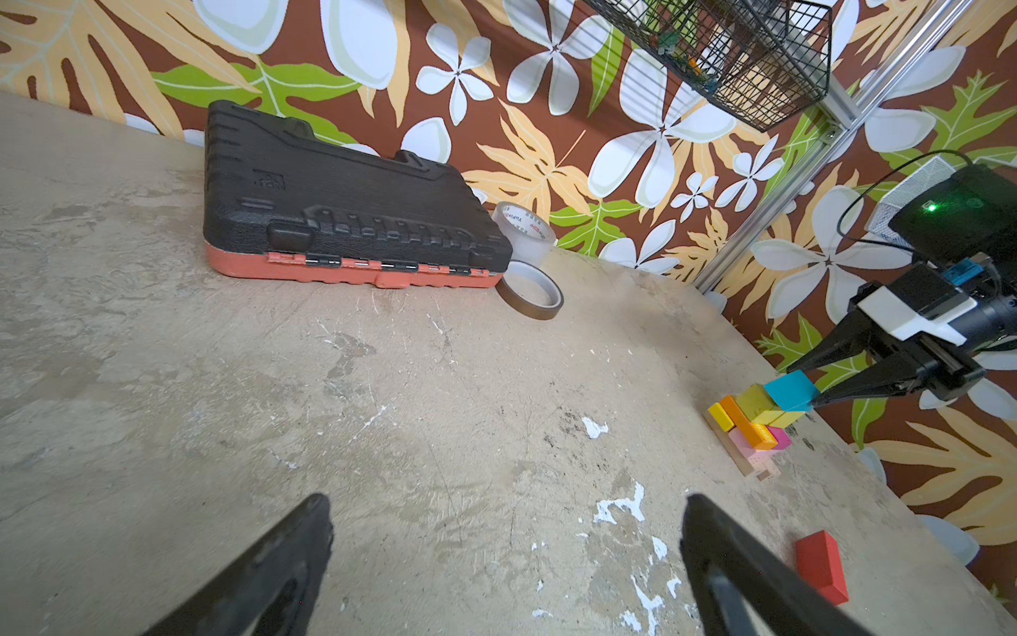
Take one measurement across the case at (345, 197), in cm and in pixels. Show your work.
True span ≈ 25.7 cm
Edge pixels: (205, 187), (482, 207)
Span in the image = √((482 − 205)² + (207 − 187)²) = 278 px
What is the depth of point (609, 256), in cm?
73.2
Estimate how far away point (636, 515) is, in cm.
28.5
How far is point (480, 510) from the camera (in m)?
0.231
